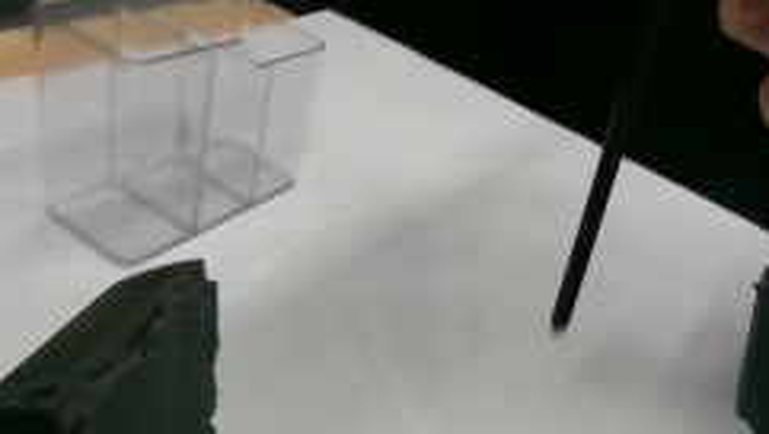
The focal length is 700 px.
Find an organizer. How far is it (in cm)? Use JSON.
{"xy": [177, 65], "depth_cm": 28.0}
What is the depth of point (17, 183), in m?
0.345
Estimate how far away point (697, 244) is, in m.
0.494
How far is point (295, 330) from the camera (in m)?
0.320
